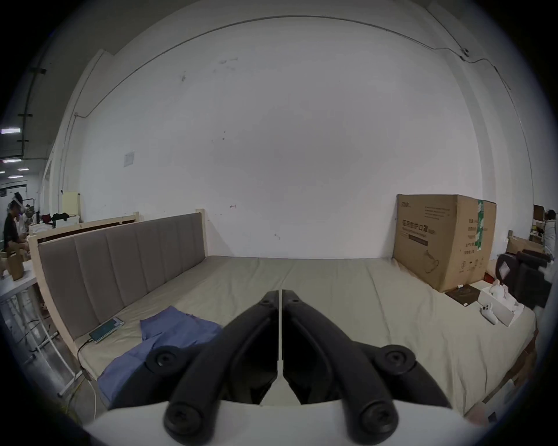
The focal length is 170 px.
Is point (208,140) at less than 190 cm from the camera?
yes
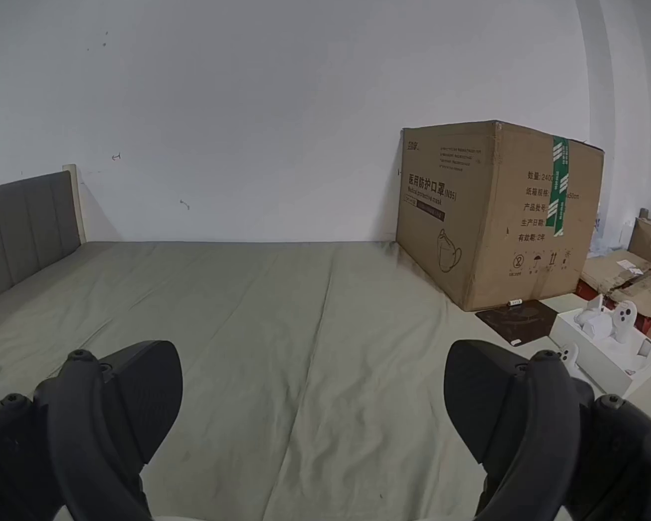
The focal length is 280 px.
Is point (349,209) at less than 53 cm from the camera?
no
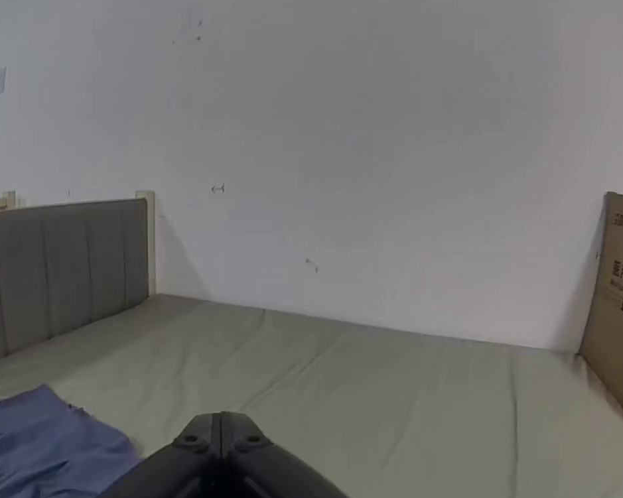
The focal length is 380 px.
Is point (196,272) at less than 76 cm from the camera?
no
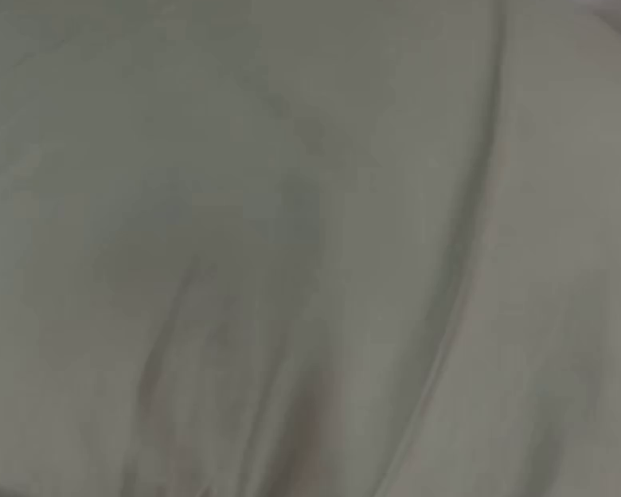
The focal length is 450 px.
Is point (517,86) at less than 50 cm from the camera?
yes
